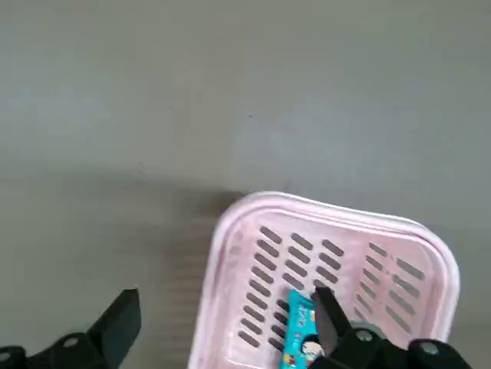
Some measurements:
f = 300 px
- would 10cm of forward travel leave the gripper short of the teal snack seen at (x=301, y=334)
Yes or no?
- Yes.
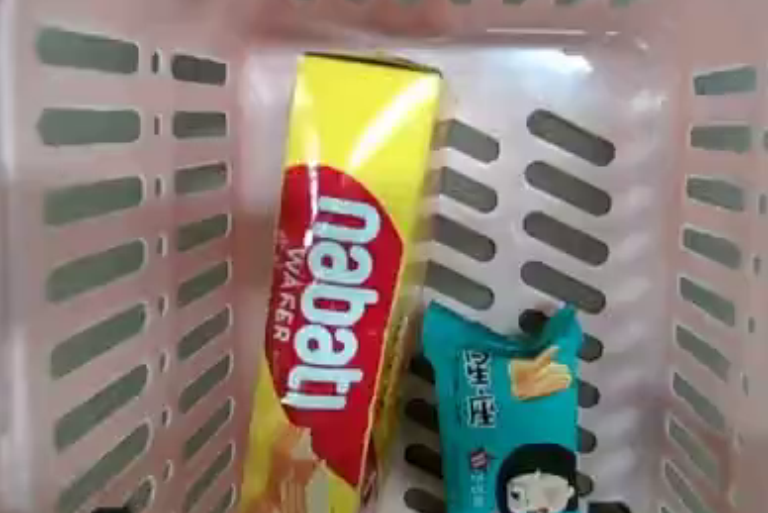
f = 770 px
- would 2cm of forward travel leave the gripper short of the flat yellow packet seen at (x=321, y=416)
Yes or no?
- Yes.
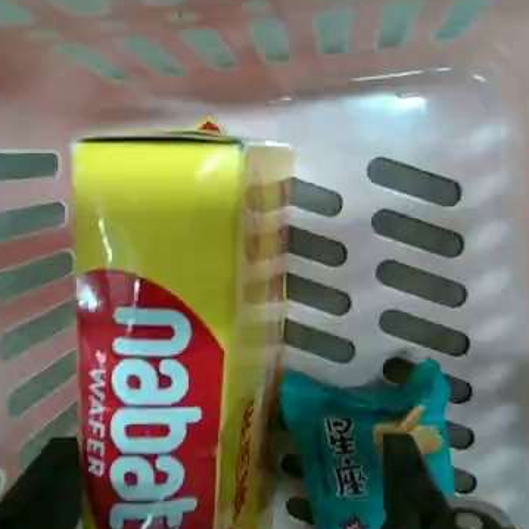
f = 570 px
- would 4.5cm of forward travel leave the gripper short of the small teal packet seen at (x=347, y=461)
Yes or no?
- No.
